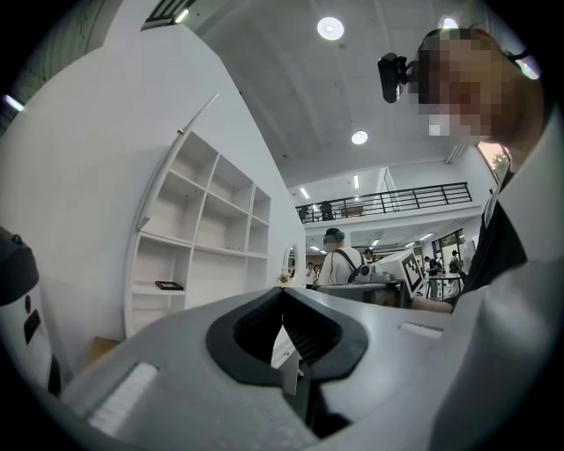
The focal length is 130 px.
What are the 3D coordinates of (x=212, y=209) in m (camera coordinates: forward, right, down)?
(0.998, -0.547, -0.108)

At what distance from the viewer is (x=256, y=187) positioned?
1233 millimetres

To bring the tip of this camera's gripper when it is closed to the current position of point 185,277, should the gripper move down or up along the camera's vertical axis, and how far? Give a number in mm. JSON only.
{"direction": "down", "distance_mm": 240}

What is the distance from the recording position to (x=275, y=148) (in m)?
5.31

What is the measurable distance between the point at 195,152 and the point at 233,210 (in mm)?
515

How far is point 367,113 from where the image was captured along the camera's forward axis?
3.30 metres

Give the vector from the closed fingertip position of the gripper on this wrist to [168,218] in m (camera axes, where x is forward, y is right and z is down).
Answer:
(0.600, -0.731, -0.078)

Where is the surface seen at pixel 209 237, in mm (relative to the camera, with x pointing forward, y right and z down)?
(986, -573, 118)

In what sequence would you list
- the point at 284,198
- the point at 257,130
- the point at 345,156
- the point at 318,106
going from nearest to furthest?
the point at 257,130 → the point at 284,198 → the point at 318,106 → the point at 345,156

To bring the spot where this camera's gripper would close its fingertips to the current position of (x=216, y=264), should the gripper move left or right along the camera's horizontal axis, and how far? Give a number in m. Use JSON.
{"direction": "left", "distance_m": 0.539}

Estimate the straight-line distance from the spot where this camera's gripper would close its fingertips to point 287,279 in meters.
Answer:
1.83

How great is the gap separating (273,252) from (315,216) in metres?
4.07

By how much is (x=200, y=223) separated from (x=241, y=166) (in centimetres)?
83.8

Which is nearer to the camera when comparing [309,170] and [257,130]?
[257,130]

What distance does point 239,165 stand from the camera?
4.549 feet

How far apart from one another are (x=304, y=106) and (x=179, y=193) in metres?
4.95

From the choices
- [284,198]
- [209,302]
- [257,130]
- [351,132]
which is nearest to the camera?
[209,302]

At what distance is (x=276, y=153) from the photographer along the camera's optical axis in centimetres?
555.2

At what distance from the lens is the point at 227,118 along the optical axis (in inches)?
49.29

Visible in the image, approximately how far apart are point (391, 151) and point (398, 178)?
1.16 metres

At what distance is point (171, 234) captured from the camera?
717mm

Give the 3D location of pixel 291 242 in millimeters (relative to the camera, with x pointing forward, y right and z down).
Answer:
(2394, 185, 364)

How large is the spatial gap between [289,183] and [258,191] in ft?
16.93

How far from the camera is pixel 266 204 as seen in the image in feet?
4.65

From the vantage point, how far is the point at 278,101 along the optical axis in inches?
140.59

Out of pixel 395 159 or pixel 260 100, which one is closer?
pixel 260 100

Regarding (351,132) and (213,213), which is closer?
(213,213)
